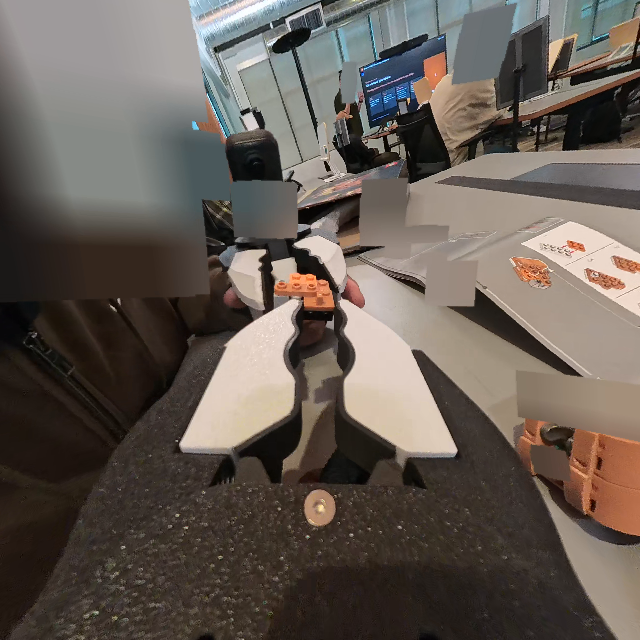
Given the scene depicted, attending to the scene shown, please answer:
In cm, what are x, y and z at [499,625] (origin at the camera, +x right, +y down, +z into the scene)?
(2.6, 4.4, 3.8)

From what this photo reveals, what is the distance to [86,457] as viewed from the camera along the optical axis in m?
0.193

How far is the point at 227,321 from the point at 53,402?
205mm

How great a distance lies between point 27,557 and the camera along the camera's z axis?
0.144 metres

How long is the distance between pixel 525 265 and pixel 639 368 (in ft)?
0.328

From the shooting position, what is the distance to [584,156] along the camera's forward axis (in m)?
0.479

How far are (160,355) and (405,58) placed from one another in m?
6.873

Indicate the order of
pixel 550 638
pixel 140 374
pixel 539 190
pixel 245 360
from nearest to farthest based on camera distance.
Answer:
pixel 550 638 → pixel 245 360 → pixel 140 374 → pixel 539 190

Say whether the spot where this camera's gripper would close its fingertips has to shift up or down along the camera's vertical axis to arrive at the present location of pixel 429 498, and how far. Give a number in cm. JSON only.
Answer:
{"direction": "down", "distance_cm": 4.3}

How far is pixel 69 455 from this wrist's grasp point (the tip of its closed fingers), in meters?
0.200

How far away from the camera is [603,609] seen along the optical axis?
101 millimetres

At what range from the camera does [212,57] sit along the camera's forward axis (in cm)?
445.9

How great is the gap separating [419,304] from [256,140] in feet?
0.716

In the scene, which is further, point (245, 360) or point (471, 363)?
point (471, 363)

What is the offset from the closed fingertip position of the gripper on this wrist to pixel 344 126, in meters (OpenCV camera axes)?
(0.314, -2.464, 3.292)

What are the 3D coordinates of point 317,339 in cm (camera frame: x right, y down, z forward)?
(-0.3, 2.0, 28.0)

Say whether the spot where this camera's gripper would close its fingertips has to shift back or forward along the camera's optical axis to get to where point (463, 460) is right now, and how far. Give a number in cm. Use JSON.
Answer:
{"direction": "back", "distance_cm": 8.2}

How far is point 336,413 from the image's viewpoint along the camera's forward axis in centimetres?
7.6

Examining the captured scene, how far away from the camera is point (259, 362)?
88 millimetres

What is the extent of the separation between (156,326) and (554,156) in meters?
0.768

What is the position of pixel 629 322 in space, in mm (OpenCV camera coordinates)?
(209, 2, 181)

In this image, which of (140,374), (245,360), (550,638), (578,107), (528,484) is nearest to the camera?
(550,638)

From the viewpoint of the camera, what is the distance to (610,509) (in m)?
0.106

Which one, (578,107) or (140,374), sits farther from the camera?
(578,107)

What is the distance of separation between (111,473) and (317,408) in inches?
6.88

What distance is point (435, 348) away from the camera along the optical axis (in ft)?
0.766
